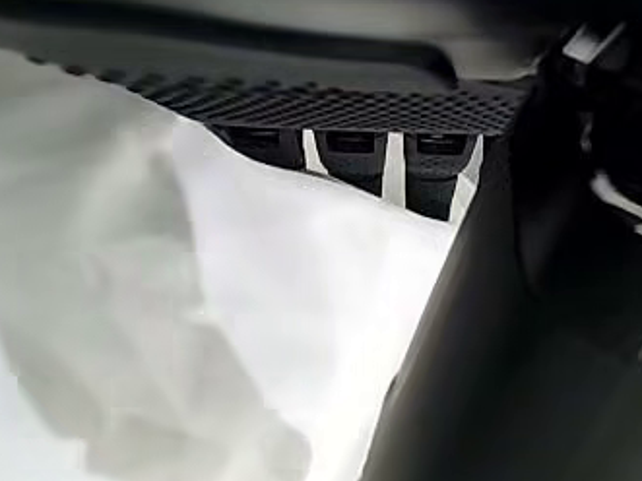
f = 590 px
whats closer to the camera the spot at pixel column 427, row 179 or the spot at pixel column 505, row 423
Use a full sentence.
From the camera's viewpoint, the closer of the spot at pixel column 427, row 179 and the spot at pixel column 505, row 423 is the spot at pixel column 505, row 423.
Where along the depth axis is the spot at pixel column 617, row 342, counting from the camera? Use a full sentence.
From the viewpoint of this photo, the spot at pixel column 617, row 342 is 52 mm away.
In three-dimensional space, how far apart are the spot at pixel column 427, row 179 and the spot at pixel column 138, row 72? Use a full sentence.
From the spot at pixel column 427, row 179 to the spot at pixel column 138, row 72 it is 91 mm.
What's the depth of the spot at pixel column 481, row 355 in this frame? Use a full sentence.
From the lens, the spot at pixel column 481, row 355 is about 60 mm away.
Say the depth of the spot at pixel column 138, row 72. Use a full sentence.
The image puts the spot at pixel column 138, row 72 at a depth of 77 mm.
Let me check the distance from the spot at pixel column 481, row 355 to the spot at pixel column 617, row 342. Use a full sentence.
A straight line from the spot at pixel column 481, row 355 to the spot at pixel column 617, row 342 would be 14 mm long.
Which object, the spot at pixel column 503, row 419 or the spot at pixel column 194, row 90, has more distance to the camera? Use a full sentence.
Comparing the spot at pixel column 503, row 419 with the spot at pixel column 194, row 90, the object at greater depth is the spot at pixel column 194, row 90.
